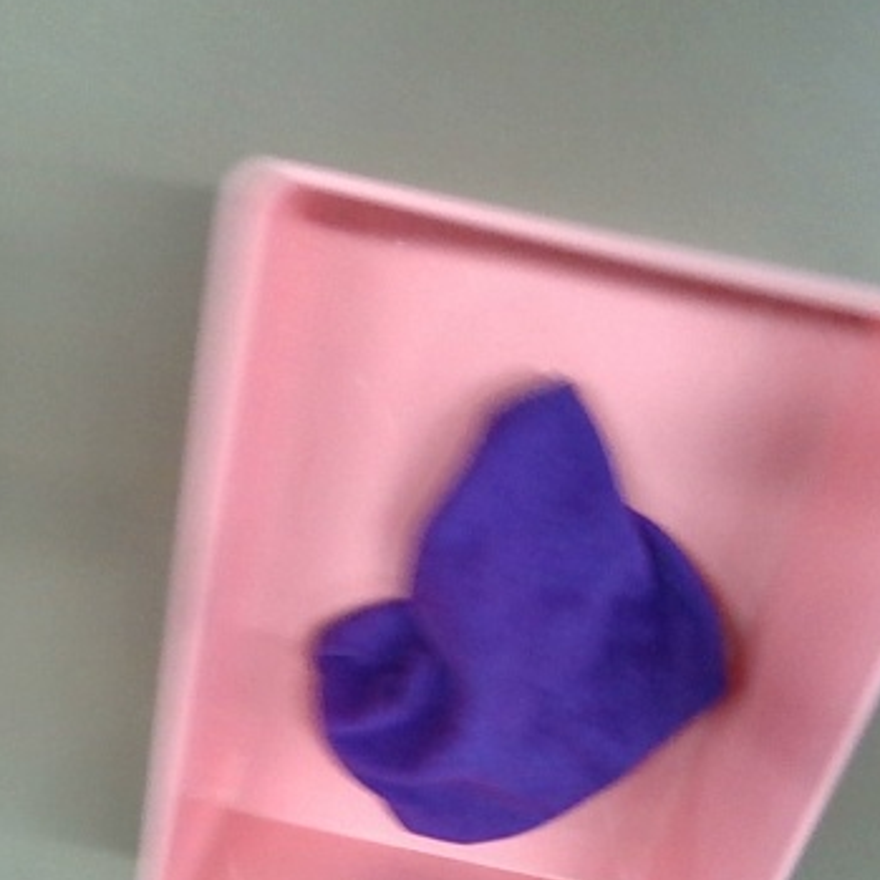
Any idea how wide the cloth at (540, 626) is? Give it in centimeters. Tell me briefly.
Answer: Measured across, the cloth at (540, 626) comes to 17.8 centimeters.
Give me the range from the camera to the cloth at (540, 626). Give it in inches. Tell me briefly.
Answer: Relative to the camera, the cloth at (540, 626) sits at a depth of 16.5 inches.
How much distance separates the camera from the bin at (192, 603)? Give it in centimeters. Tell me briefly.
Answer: From the lens, the bin at (192, 603) is about 35.2 centimeters away.
